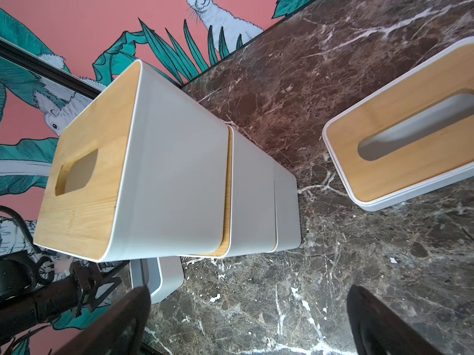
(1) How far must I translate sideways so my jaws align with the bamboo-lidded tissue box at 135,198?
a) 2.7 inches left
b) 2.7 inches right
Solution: a)
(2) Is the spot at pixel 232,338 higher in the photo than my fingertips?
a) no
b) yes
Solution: a)
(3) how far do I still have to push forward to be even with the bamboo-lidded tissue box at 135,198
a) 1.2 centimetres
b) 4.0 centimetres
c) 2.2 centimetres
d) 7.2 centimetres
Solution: b)
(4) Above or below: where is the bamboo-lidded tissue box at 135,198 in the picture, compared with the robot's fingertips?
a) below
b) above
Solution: b)
